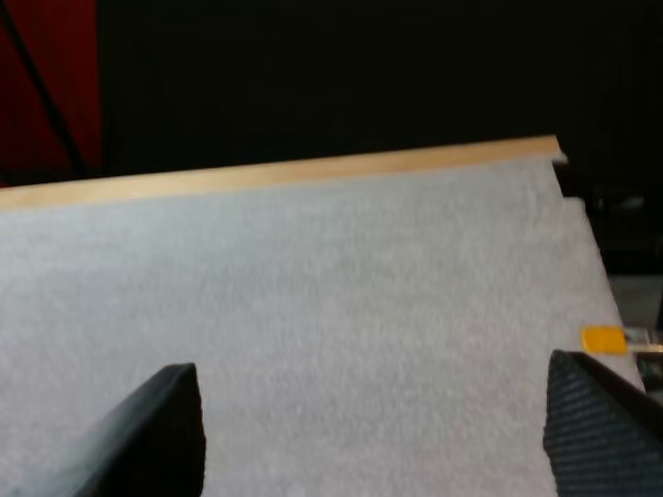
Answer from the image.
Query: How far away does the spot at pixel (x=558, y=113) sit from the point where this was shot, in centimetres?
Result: 122.8 cm
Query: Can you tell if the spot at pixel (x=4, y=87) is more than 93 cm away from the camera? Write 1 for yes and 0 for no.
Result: 1
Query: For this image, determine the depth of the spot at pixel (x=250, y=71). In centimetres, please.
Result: 126.9 cm
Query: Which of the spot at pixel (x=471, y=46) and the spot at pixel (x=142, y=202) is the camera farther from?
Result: The spot at pixel (x=471, y=46)
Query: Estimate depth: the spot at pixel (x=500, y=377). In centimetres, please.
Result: 54.1 cm
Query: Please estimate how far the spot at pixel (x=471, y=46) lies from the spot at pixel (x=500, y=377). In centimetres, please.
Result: 82.1 cm
